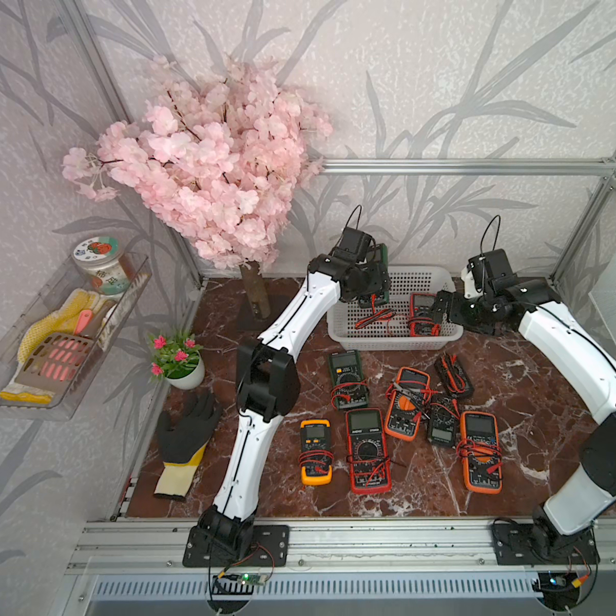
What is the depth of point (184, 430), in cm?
89.0
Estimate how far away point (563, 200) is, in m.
1.07
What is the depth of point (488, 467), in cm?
81.1
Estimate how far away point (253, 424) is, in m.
0.63
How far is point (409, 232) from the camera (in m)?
1.15
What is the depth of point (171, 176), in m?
0.68
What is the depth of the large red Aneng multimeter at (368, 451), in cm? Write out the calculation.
Physical size ≈ 18.7 cm
Edge pixels: (364, 408), (372, 494)
Size in the image = √((372 - 364)² + (494 - 408)²) = 86 px
Focal length ≈ 380 px
Distance = focal length · physical size / size in the image = 380 · 18.7 / 86 = 82.6 cm
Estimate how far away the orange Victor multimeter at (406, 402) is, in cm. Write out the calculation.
Physical size ≈ 17.7 cm
Edge pixels: (397, 437), (416, 367)
Size in the image = √((416 - 397)² + (437 - 367)²) = 73 px
Distance = focal length · physical size / size in the image = 380 · 17.7 / 73 = 92.1 cm
